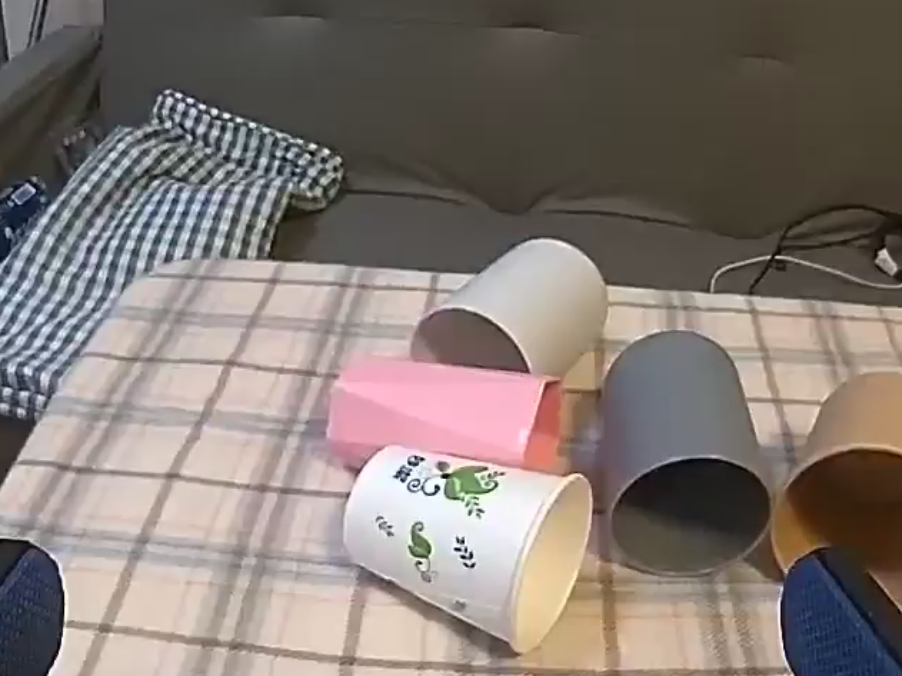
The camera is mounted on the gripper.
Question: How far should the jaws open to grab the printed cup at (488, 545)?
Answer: About 2.2 in.

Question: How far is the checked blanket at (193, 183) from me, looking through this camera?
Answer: About 39.3 in.

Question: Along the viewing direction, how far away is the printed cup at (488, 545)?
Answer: About 12.0 in.

